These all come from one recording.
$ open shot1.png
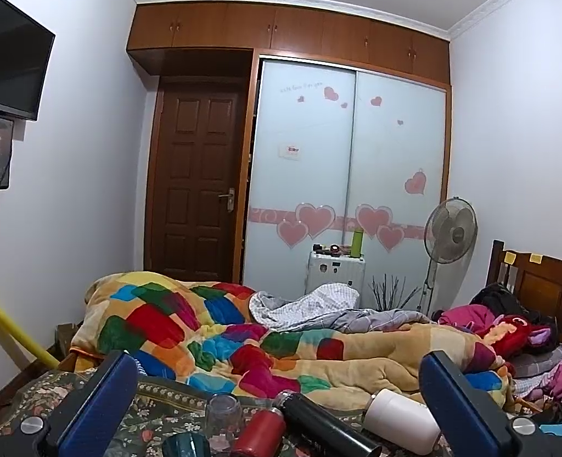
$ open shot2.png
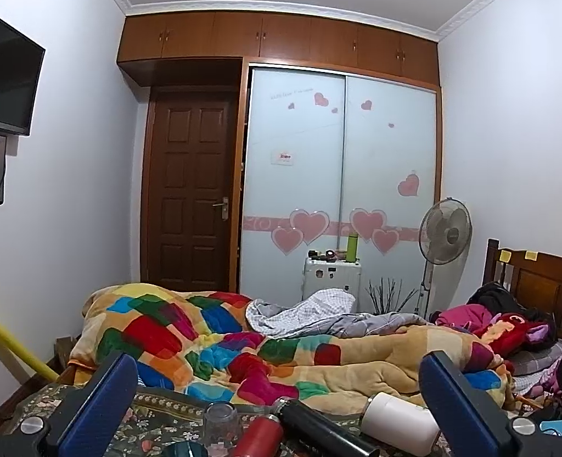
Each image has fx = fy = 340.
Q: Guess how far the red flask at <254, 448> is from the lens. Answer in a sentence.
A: In camera coordinates, the red flask at <254, 448> has a depth of 0.4 metres.
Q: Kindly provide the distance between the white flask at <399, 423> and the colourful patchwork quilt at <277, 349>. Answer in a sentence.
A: The white flask at <399, 423> and the colourful patchwork quilt at <277, 349> sit about 0.6 metres from each other.
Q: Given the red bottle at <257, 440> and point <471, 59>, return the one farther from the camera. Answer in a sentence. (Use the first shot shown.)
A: Of the red bottle at <257, 440> and point <471, 59>, the more distant from the viewpoint is point <471, 59>.
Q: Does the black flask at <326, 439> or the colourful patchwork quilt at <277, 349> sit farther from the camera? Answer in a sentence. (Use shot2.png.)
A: For the black flask at <326, 439> versus the colourful patchwork quilt at <277, 349>, the deeper object is the colourful patchwork quilt.
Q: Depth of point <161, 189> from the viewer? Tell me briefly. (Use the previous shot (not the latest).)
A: Point <161, 189> is at a depth of 3.0 metres.
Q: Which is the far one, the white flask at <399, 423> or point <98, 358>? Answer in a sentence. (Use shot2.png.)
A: Comparing how far the white flask at <399, 423> and point <98, 358> are from the camera, the farther is point <98, 358>.
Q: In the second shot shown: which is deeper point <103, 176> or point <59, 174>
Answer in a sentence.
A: Of point <103, 176> and point <59, 174>, the more distant from the viewpoint is point <103, 176>.
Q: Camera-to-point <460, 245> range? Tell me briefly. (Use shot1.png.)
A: In camera coordinates, point <460, 245> has a depth of 1.9 metres.
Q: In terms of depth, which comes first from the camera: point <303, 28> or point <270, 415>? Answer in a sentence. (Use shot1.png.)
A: Between point <303, 28> and point <270, 415>, the one that comes first in depth is point <270, 415>.
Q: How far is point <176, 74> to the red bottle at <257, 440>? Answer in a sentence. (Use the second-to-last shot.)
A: Measured point to point, point <176, 74> and the red bottle at <257, 440> are 3.1 metres apart.
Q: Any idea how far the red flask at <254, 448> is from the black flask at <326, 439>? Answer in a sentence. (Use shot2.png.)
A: The straight-line distance between the red flask at <254, 448> and the black flask at <326, 439> is 0.1 metres.
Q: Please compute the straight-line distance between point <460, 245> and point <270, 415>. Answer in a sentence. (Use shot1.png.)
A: Taking depth into account, point <460, 245> and point <270, 415> are 1.9 metres apart.
